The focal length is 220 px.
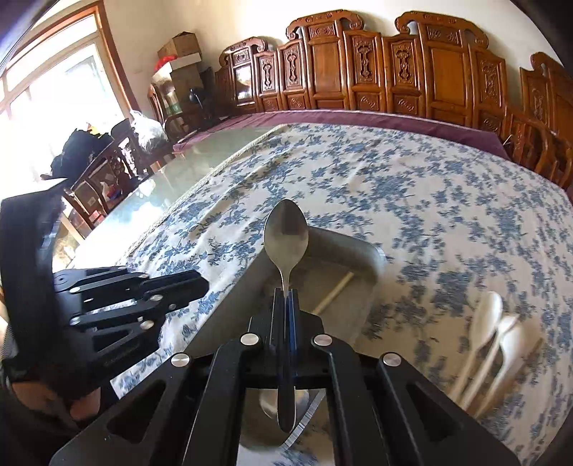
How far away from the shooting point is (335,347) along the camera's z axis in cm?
7.4

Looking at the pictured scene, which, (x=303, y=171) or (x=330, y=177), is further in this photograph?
(x=303, y=171)

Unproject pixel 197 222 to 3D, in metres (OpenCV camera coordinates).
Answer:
(-0.163, -0.036, 0.386)

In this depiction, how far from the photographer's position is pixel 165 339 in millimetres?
235

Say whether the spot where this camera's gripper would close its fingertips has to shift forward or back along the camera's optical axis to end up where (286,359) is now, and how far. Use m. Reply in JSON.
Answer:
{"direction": "back", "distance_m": 0.050}

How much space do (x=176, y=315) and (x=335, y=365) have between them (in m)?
0.259

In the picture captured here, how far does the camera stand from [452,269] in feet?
0.688

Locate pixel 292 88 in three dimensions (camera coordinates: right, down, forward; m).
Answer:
(0.045, -1.019, 1.205)

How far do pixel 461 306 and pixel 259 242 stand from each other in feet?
0.920

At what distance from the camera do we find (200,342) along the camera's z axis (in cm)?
18.0

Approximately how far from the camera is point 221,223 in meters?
0.373

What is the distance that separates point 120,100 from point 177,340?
7.789 ft

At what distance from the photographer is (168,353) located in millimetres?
221

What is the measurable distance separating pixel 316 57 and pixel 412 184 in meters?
1.213

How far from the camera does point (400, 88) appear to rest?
831 mm

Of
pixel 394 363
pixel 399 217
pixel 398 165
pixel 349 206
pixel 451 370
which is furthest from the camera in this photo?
pixel 398 165

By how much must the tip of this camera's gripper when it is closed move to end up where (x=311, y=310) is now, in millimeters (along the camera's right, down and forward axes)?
(27, 37, 97)

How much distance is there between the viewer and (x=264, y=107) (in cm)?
141.3

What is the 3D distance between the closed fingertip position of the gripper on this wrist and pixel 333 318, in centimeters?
10.6

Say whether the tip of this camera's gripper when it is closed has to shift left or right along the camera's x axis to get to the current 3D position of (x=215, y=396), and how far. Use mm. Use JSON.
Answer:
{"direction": "left", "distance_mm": 21}

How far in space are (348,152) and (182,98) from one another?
1.739 metres

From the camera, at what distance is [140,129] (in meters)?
1.428

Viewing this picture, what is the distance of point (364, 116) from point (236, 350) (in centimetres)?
118.1

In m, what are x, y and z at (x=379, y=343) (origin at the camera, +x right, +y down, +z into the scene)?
(0.092, 0.099, 0.184)

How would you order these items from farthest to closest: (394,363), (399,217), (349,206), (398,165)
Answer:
(398,165)
(349,206)
(399,217)
(394,363)

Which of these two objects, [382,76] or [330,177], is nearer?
[330,177]

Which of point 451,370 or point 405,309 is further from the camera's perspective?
point 405,309
